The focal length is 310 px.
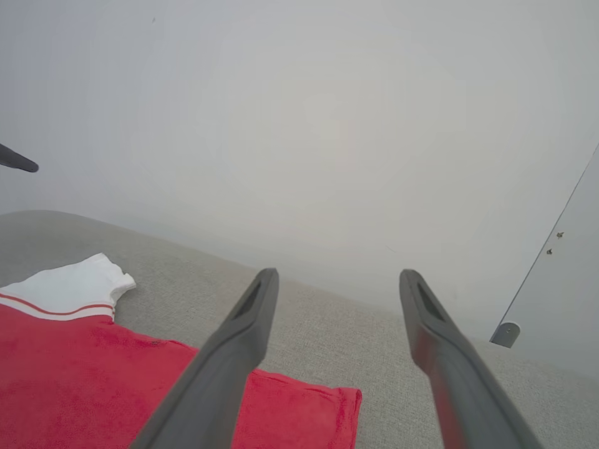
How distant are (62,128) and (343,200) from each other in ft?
2.192

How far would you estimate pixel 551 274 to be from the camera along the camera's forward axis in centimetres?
50.7

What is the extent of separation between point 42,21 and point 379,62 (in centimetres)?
67.9

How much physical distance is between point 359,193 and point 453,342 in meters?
0.512

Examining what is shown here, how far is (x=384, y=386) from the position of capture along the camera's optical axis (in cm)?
31.8

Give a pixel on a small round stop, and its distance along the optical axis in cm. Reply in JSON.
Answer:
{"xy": [505, 333], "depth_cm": 58.5}

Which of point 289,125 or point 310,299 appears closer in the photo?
point 310,299

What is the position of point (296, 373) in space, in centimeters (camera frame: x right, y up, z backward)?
(-0.3, -15.4, -32.1)

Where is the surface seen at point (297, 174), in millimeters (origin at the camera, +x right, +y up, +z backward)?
(-1, 95, -596)

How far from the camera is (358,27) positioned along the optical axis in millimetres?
457

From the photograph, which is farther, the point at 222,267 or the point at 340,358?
the point at 222,267

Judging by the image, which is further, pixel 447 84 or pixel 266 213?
pixel 266 213

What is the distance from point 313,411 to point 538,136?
0.487m

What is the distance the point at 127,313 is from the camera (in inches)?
14.78

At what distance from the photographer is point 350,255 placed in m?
0.627

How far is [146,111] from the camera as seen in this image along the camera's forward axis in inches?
25.90

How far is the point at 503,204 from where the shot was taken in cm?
48.6

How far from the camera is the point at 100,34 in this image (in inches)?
24.48
